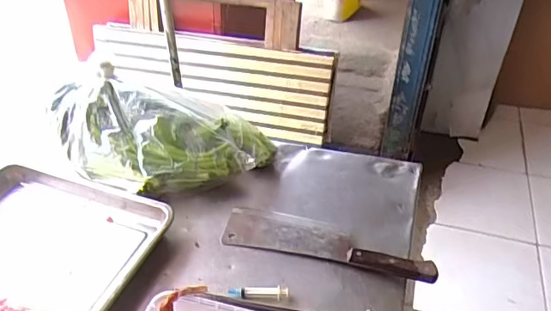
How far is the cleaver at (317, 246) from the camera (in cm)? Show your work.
Edge pixels: (225, 224), (433, 262)
Actual size ~ 36.4 cm
Apparent size = sqrt((433 - 225)**2 + (262 - 224)**2) = 211 px
Focal length ~ 490 px
Depth = focal length * actual size / apparent size = 490 * 36.4 / 211 = 84.5 cm
